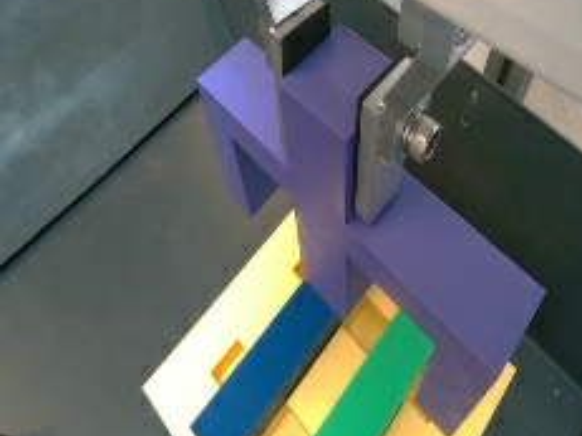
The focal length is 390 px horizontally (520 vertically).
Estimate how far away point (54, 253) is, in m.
0.452
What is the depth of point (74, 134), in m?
0.468
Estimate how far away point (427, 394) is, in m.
0.174
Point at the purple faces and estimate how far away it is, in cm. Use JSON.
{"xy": [341, 162], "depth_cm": 12.7}
